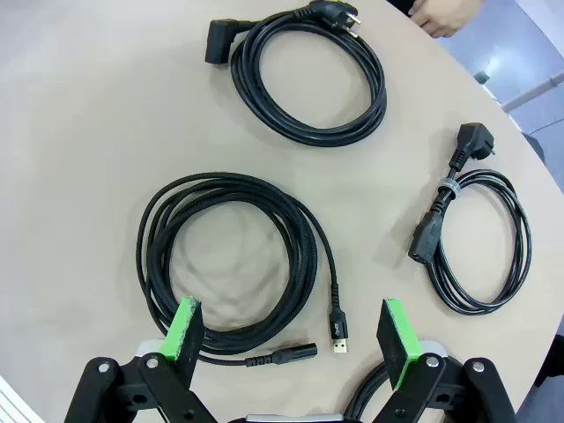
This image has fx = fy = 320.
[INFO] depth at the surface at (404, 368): 4 inches
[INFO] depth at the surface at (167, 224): 9 inches
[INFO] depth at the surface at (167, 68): 10 inches
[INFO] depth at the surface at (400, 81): 12 inches
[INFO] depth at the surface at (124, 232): 9 inches
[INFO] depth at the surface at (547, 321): 12 inches
